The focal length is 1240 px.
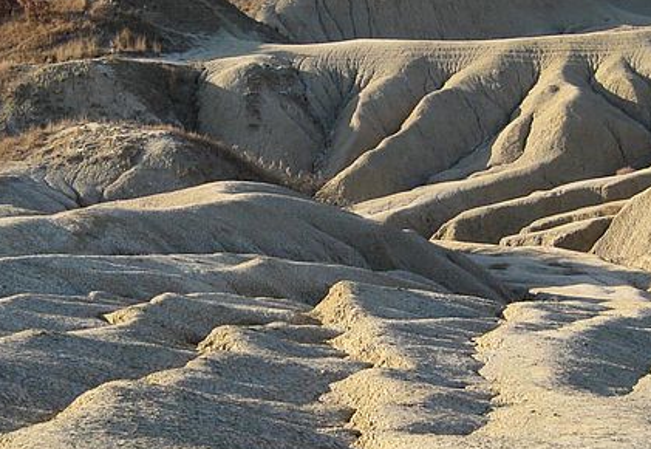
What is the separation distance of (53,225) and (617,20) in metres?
44.9

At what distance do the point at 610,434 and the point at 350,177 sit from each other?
30.9m

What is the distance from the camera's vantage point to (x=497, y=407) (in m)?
9.41

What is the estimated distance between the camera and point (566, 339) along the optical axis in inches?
491

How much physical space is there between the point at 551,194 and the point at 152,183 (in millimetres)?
11534

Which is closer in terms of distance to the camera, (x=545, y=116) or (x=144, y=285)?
(x=144, y=285)

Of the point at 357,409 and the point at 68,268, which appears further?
the point at 68,268

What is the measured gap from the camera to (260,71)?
41517 millimetres

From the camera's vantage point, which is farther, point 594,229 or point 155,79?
point 155,79

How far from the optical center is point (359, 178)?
127 feet

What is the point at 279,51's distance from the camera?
44.6 meters

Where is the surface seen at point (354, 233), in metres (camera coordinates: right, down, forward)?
(0.48, 0.14, 20.07)

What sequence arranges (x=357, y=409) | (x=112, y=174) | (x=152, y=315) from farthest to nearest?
(x=112, y=174)
(x=152, y=315)
(x=357, y=409)

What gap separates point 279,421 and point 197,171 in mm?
18408

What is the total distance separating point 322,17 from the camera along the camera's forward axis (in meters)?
56.4

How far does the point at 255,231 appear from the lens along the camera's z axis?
1901 centimetres

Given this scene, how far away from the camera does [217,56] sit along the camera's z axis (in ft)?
144

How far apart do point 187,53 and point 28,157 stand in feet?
59.5

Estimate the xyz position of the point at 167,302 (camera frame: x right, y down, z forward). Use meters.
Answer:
(-1.56, 0.77, 12.33)

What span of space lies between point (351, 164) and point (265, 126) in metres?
3.02

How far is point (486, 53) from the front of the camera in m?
43.7

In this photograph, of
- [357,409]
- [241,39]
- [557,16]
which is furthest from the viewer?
[557,16]

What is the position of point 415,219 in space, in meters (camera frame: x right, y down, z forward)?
(2.35, -0.14, 32.51)
